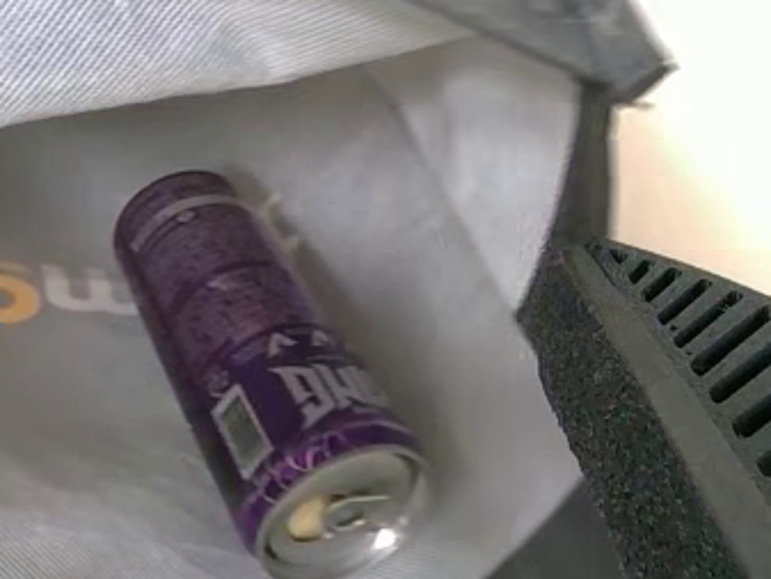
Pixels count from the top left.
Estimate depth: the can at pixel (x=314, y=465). 24.0 centimeters
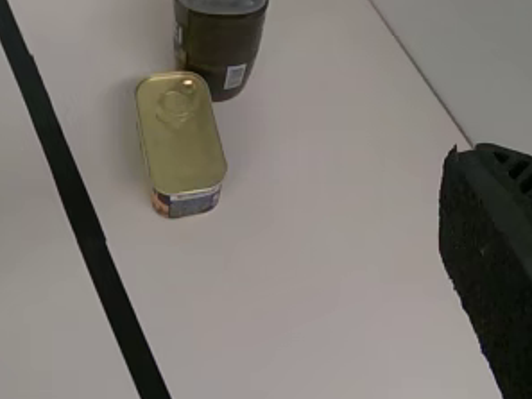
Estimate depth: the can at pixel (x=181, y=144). 50.7 centimeters
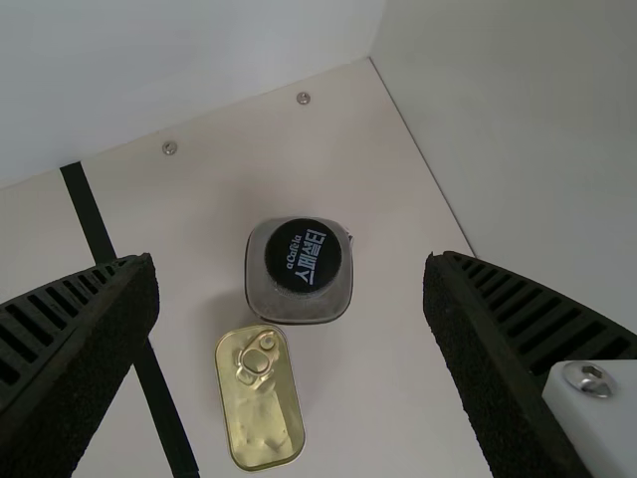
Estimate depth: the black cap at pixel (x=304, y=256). 19.3 centimeters
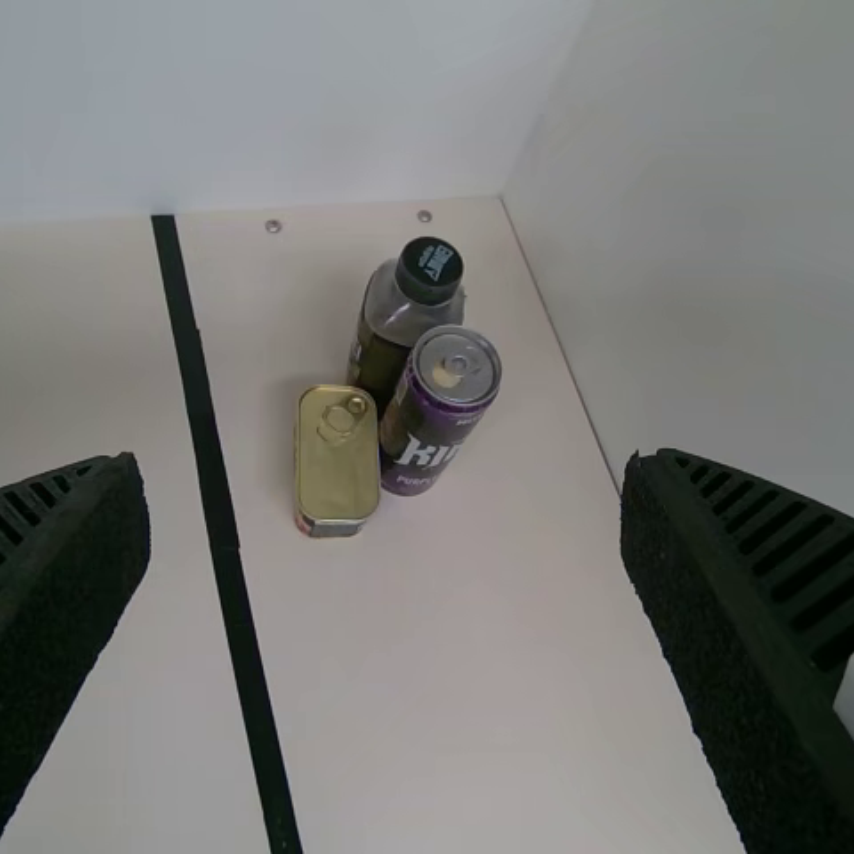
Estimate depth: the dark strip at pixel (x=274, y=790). 42.5 centimeters
